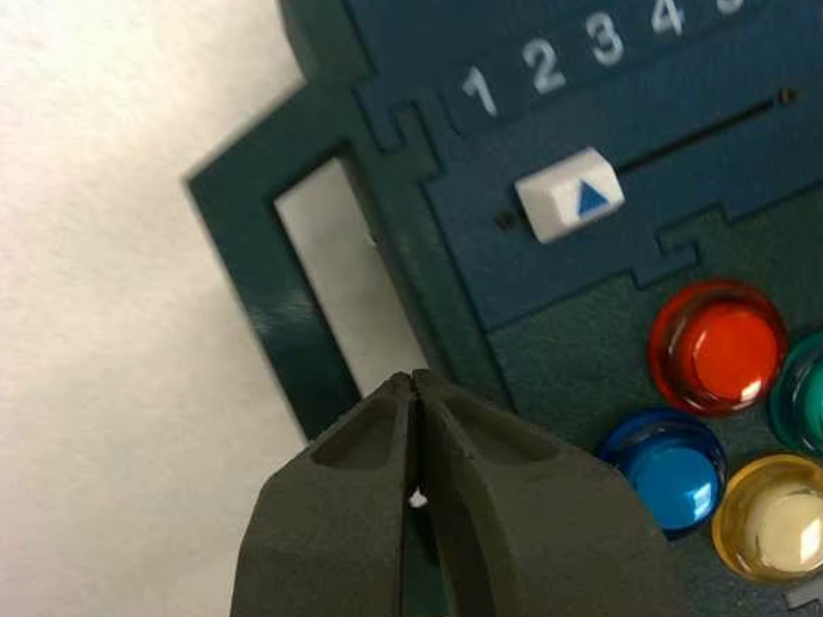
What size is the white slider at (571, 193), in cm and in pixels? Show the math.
Real size ≈ 2.0 cm
Endpoints: (526, 215), (615, 174)
Size in the image = √((615 - 526)² + (215 - 174)²) = 98 px
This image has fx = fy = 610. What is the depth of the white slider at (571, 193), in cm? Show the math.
Distance = focal length · real size / size in the image = 610 · 2.0 / 98 = 12.4 cm
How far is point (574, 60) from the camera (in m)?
0.132
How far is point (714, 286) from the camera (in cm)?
14.0
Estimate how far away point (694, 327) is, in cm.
13.6
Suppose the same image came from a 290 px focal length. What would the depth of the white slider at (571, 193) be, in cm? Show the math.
Distance = focal length · real size / size in the image = 290 · 2.0 / 98 = 5.9 cm
